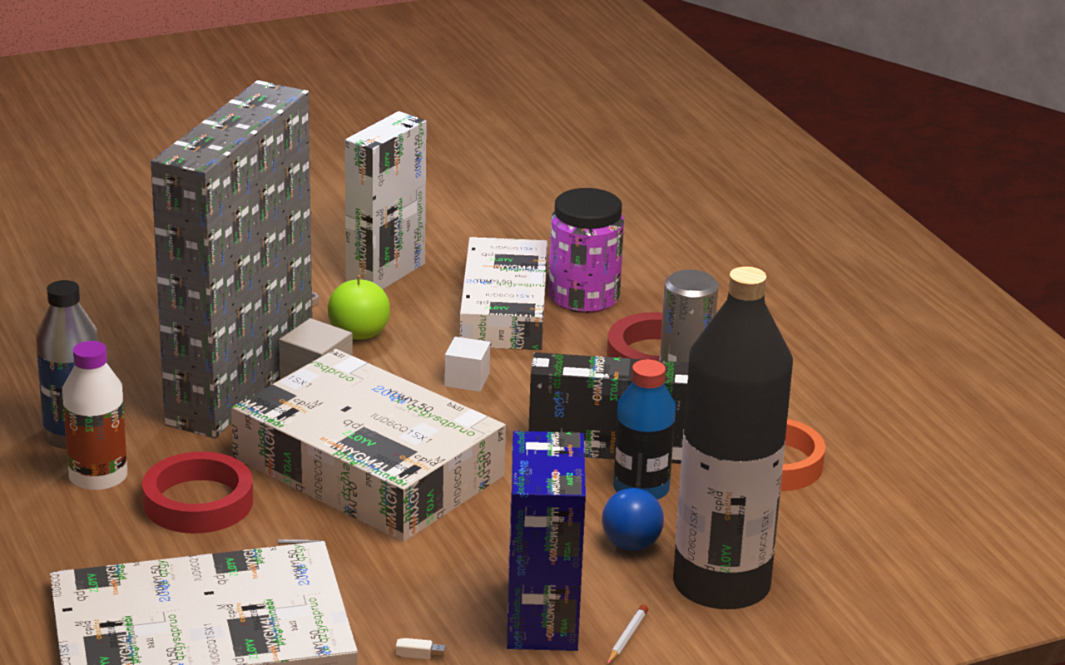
In terms of distance from the camera, by what margin does the spot at (637, 146) exceed the box located at (369, 443)? Use m.
Answer: It's 0.72 m farther away.
Give me the range from the camera to the bottle located at (645, 432). Use m.
Answer: Looks like 2.23 m.
Looking at this photo, what's the depth of the spot at (618, 194)? Use m.
Answer: Roughly 2.83 m from the viewpoint.
Give me the depth of the ball located at (632, 519). Use m.
Answer: I'd estimate 2.16 m.
With the spot at (705, 596) as zero, what's the depth of the spot at (478, 263)? Use m.
Answer: Around 0.46 m, I think.
Please tell me the depth of the spot at (797, 450) as seen from the camera. Use m.
Answer: Roughly 2.35 m.
How far is the spot at (804, 347) from where the picture was taken? Use m.
Answer: 2.53 m, roughly.
